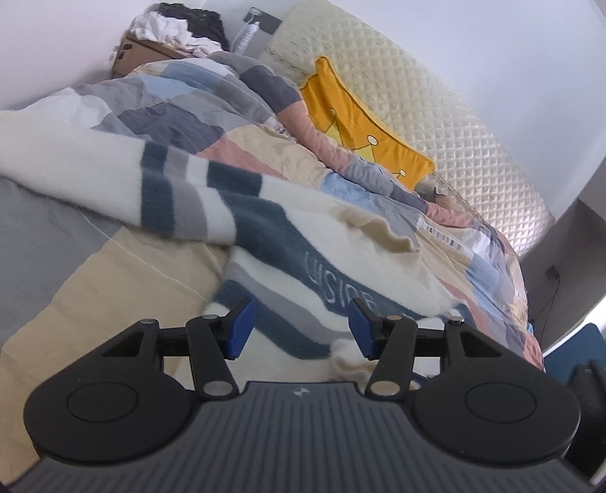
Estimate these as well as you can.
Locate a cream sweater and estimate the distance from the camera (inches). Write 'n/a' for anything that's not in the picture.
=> column 303, row 235, 15.2 inches
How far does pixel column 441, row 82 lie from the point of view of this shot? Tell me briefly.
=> Depth: 39.7 inches.
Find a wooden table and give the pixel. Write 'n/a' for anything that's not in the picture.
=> n/a
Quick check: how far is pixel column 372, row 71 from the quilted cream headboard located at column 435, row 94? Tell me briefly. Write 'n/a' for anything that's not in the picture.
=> Around 11.6 inches, point to point.
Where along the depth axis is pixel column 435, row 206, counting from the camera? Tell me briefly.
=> Roughly 35.8 inches.
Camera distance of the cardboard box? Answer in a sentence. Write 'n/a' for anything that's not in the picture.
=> It's roughly 30.5 inches from the lens.
